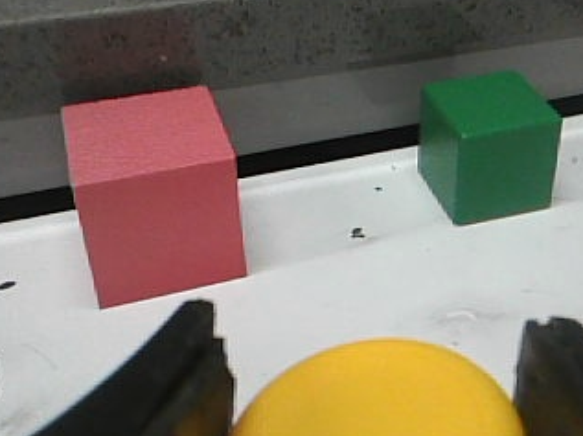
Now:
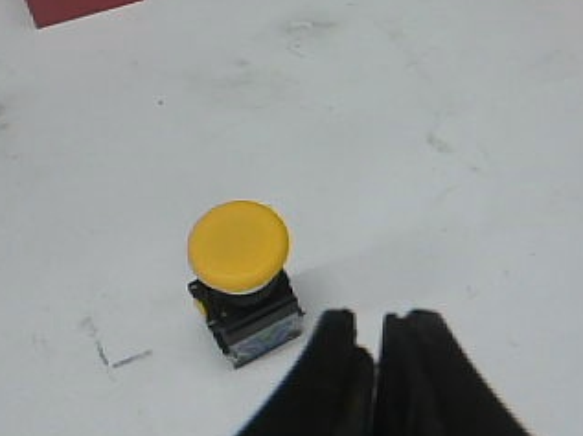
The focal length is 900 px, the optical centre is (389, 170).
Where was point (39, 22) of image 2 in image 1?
[104, 300]
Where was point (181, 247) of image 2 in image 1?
out of view
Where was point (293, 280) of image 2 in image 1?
out of view
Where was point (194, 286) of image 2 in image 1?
out of view
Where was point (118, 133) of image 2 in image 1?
out of view
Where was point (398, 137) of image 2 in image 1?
out of view
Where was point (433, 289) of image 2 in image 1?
out of view
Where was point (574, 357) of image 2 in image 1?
out of view
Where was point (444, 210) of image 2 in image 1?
out of view
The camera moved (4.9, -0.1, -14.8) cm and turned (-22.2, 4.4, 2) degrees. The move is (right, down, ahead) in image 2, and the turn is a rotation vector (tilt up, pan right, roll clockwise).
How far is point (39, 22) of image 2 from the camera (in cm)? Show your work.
In image 1: (104, 300)
Lens distortion: small
With the camera's turn undone = (104, 300) rotated by (22.2, -4.4, -2) degrees = (18, -44)
Shift in y = -44 − 22 = -66 px
Pixels from centre = -44 − 170 = -214 px
Depth = (focal length × move down − pixels from centre × move ahead) ÷ shift = (900 × (-0.1) − (-214) × (-14.8)) ÷ (-66) = (-90 − 3167.2) ÷ (-66) = -3257.2 ÷ (-66) = 49.4 cm
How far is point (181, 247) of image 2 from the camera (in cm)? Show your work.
In image 1: out of view, so can't triangulate
Estimated depth ≈ 42.0 cm
